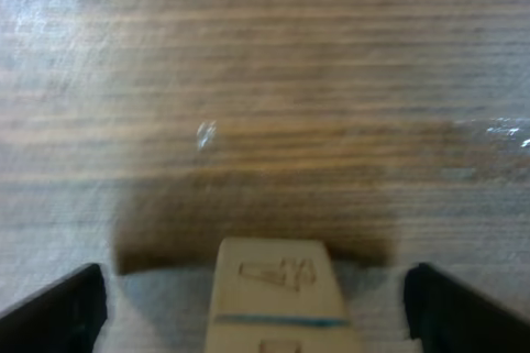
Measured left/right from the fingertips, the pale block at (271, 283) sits 0.1 inches to the right.
